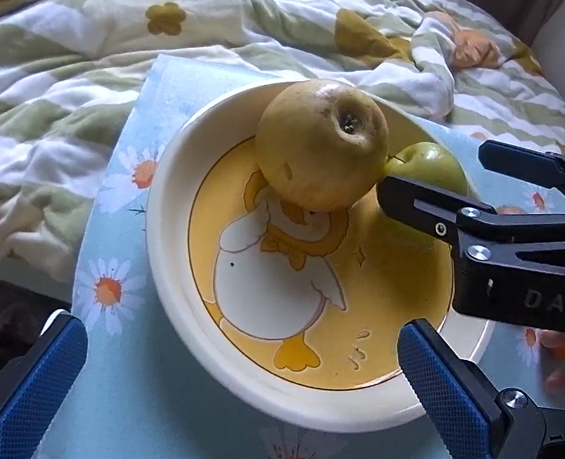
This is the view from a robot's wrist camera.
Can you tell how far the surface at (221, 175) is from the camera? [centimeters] The surface at (221, 175) sits about 20.2 cm away.
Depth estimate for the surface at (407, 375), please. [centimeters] It's roughly 10.4 cm from the lens.
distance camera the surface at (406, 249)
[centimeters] Looks like 21.5 cm.
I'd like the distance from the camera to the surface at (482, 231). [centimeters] It's roughly 11.3 cm from the lens.
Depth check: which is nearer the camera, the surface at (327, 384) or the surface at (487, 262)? That would be the surface at (487, 262).
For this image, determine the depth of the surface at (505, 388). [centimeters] Depth: 19.9 cm.
